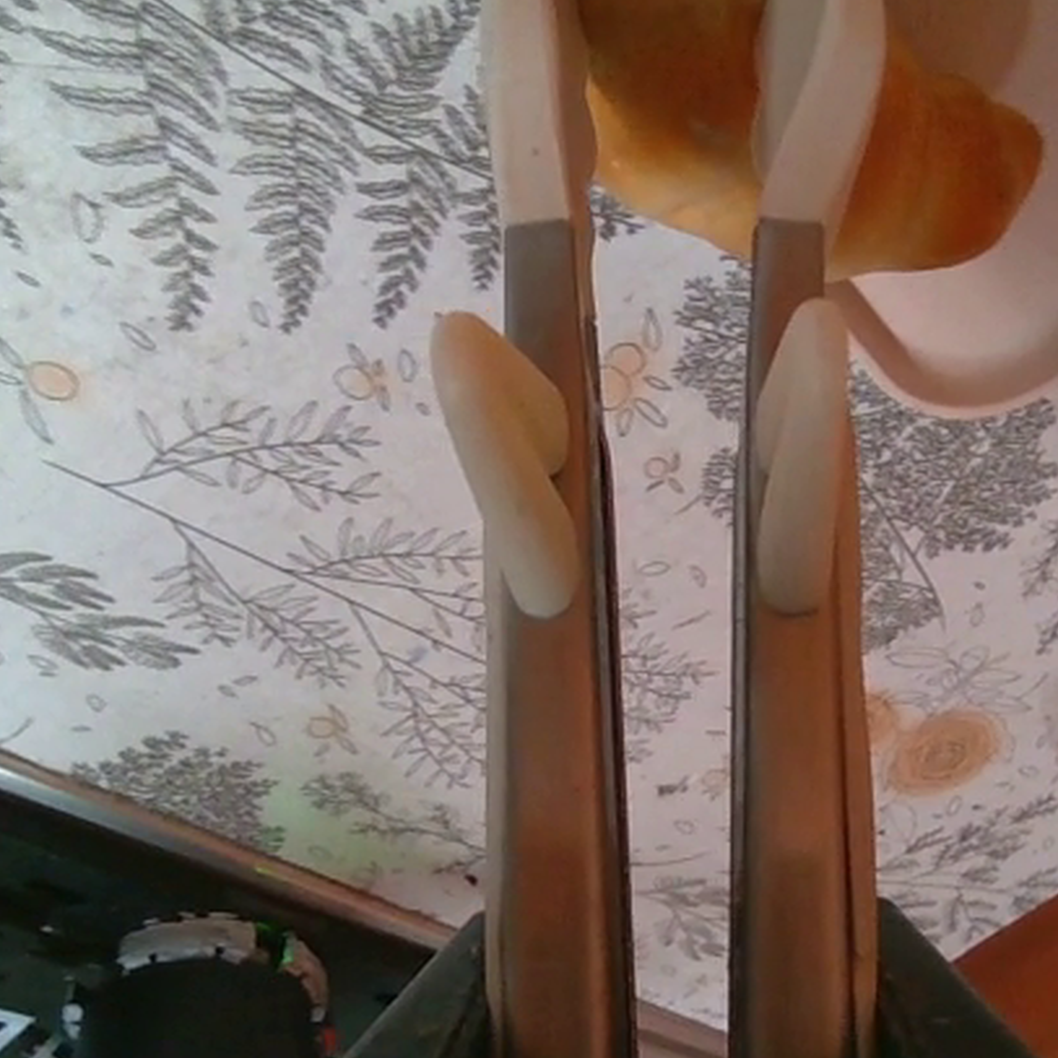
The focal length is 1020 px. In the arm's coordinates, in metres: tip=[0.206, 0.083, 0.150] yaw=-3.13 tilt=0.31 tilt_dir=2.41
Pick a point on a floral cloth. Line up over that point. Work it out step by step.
Floral cloth: at (152, 232)
Spot straight below the gripper: (500, 340)
Gap right in the picture ≈ -0.059 m
Gap up in the picture ≈ 0.028 m
Picture right, in the arm's axes = (cos(yaw), sin(yaw)) = (cos(-3.13), sin(-3.13)) = (-1.000, -0.012)
Picture up, in the arm's axes = (-sin(yaw), cos(yaw)) = (0.012, -1.000)
Move = gap right × picture right + gap up × picture up = -0.059 × (-1.000, -0.012) + 0.028 × (0.012, -1.000) = (0.059, -0.027) m
Goal = tip + move = (0.206, 0.083) + (0.059, -0.027) = (0.265, 0.056) m
Length of the move = √(0.059² + (-0.027)²) = 0.065 m
Lined up before the move (within 0.02 m)? 0.065 ≥ 0.02, so no
